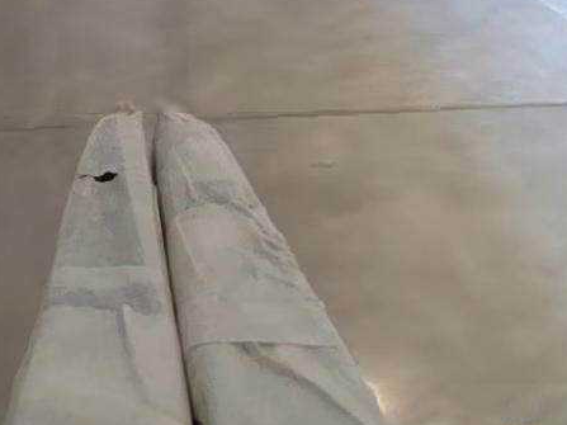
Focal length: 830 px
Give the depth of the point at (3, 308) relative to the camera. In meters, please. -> About 0.725 meters
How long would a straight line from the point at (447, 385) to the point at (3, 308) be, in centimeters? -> About 39.9 centimeters
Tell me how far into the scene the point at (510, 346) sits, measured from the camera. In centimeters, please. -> About 81.2 centimeters
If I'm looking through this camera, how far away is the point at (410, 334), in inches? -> About 31.4 inches
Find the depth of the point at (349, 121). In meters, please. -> About 0.874 meters
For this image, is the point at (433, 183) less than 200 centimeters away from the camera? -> Yes
